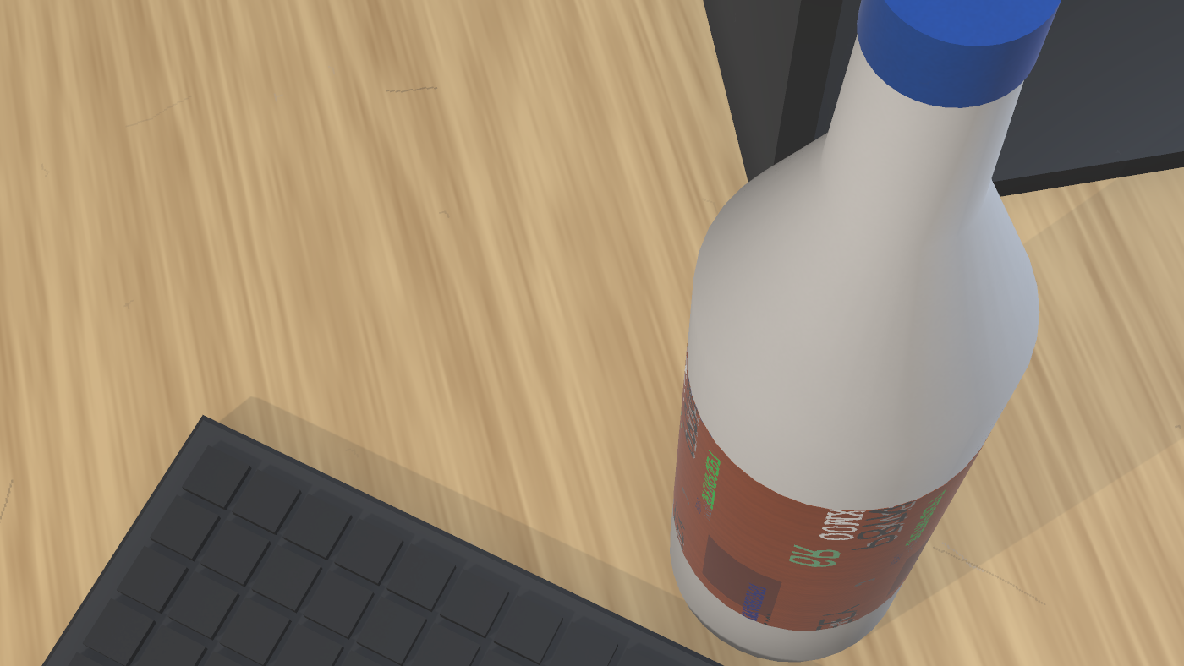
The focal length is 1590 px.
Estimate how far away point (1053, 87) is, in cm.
57.8
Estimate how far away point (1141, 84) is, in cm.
57.8
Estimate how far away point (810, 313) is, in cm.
31.6
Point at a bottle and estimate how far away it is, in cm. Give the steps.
Pixel: (856, 335)
Endpoints: (691, 310), (1035, 341)
Apparent size = sqrt((1035 - 691)^2 + (341 - 310)^2) = 345 px
Real size ≈ 7.4 cm
Distance = focal length * real size / apparent size = 1590 * 7.4 / 345 = 34.1 cm
